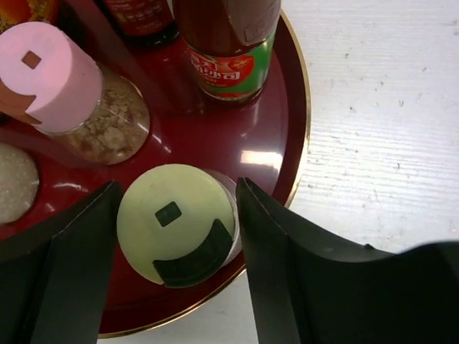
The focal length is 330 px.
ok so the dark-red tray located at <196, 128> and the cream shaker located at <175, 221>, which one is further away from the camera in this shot The farther one is the dark-red tray.
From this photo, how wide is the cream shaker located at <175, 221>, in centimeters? About 4.7 centimeters.
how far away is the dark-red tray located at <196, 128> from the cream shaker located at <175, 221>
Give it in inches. My estimate is 5.0 inches.
